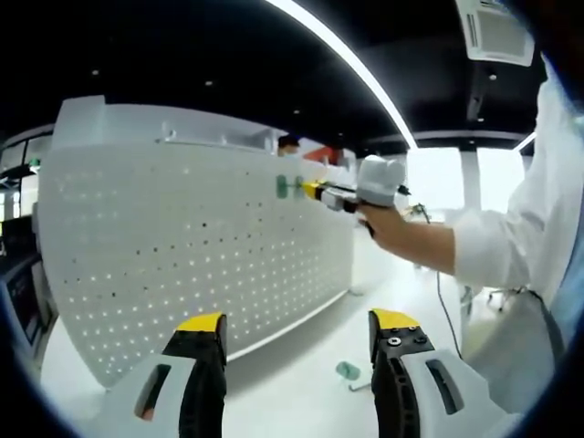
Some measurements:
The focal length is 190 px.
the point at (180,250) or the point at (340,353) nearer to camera point at (180,250)
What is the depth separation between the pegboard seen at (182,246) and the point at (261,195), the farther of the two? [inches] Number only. 3.7
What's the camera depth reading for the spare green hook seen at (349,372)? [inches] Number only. 9.7
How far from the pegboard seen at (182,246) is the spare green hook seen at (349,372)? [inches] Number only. 13.0
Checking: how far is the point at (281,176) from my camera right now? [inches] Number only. 14.1
